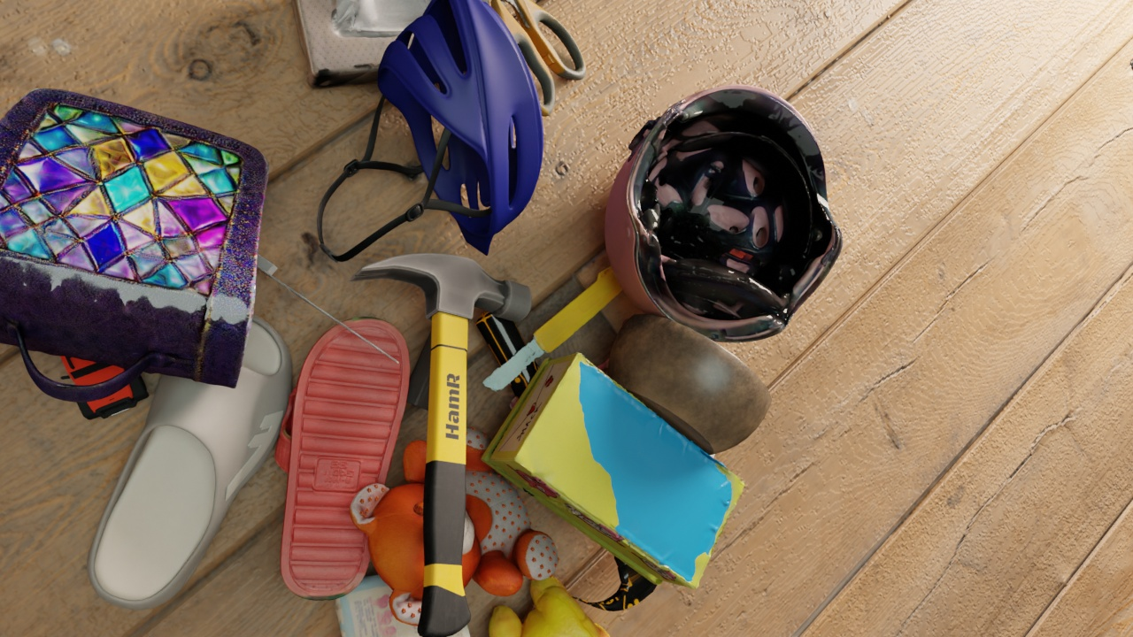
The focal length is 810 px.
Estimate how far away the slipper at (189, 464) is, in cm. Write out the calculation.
Edges: (254, 319), (135, 609)
Actual size across the view ≈ 26.2 cm
Apparent size = √((254 - 135)² + (609 - 319)²) = 313 px
Distance = focal length × actual size / apparent size = 810 × 26.2 / 313 = 67.8 cm
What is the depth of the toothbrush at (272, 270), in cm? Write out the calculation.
Edges: (257, 257), (395, 363)
Actual size across the view ≈ 15.2 cm
Apparent size = √((395 - 257)² + (363 - 257)²) = 174 px
Distance = focal length × actual size / apparent size = 810 × 15.2 / 174 = 70.8 cm
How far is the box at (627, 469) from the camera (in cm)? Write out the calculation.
Edges: (518, 401), (715, 542)
Actual size across the view ≈ 22.6 cm
Apparent size = √((715 - 518)² + (542 - 401)²) = 242 px
Distance = focal length × actual size / apparent size = 810 × 22.6 / 242 = 75.6 cm
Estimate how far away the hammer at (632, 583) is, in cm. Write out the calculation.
Edges: (479, 317), (630, 608)
Actual size across the view ≈ 32.0 cm
Apparent size = √((630 - 479)² + (608 - 317)²) = 328 px
Distance = focal length × actual size / apparent size = 810 × 32.0 / 328 = 79.0 cm
